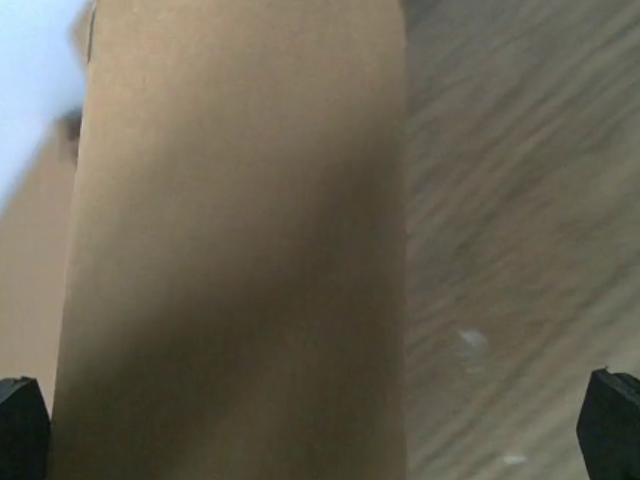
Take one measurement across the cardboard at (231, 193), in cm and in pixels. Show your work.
Actual size ≈ 5.6 cm
Edges: (74, 193), (401, 193)
Size in the image = 401 − 74 = 327 px
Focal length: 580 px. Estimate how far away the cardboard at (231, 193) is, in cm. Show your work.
Distance from the camera = focal length × actual size ÷ size in the image = 580 × 5.6 ÷ 327 = 9.9 cm
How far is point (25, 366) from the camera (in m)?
0.580
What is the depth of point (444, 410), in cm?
32.3
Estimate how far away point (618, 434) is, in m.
0.084
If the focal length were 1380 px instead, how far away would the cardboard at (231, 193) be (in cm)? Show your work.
Distance from the camera = focal length × actual size ÷ size in the image = 1380 × 5.6 ÷ 327 = 23.6 cm
